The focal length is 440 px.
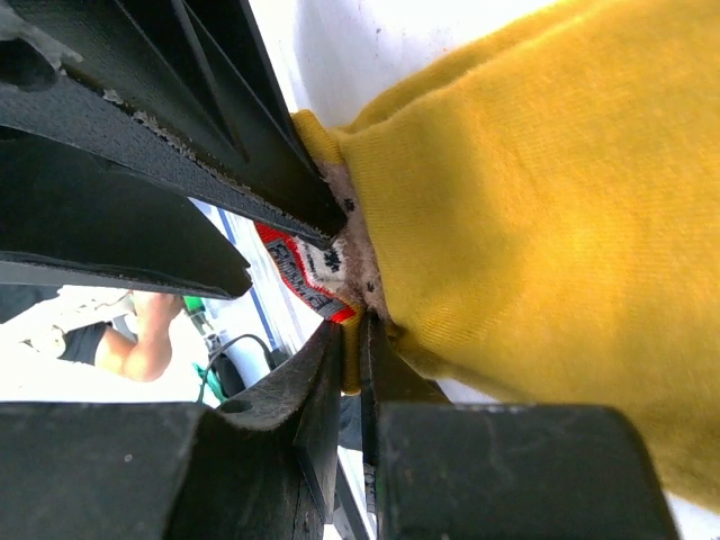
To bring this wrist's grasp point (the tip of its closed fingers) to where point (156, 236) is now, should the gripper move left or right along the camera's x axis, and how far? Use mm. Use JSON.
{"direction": "left", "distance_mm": 55}

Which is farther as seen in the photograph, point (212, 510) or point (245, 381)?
point (245, 381)

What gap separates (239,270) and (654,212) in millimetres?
119

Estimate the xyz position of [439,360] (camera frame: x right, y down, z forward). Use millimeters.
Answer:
(18, 24, 115)

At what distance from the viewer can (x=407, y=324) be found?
118 millimetres

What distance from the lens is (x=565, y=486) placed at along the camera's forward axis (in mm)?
30

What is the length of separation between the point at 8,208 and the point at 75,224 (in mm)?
14

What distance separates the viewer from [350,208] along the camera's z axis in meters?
0.122

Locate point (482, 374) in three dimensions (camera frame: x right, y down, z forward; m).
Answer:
(0.026, 0.024, 0.102)

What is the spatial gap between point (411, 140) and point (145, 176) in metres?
0.053

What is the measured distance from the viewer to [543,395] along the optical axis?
8.7 cm

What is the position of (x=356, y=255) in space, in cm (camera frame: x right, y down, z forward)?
(-0.4, -0.3, 12.7)

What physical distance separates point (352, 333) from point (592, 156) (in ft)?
0.286

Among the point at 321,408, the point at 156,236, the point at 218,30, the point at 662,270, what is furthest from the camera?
the point at 156,236

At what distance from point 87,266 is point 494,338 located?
97 millimetres

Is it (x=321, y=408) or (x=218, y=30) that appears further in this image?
(x=218, y=30)

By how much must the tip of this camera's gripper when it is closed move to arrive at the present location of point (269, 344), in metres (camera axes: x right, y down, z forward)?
(-0.074, 0.043, 0.203)

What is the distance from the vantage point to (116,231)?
0.382 feet

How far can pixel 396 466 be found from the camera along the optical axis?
0.103ft

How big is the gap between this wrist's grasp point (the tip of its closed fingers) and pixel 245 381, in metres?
0.596

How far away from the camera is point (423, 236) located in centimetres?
10.4

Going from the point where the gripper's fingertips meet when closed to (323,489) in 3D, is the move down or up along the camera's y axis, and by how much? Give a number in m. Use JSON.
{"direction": "down", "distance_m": 0.025}

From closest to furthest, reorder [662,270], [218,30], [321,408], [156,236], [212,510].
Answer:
[212,510]
[662,270]
[321,408]
[218,30]
[156,236]

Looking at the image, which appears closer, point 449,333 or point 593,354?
point 593,354

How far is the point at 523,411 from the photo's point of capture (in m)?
0.034

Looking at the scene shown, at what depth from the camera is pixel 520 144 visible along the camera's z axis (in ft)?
0.236

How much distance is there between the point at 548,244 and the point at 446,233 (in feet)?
0.084
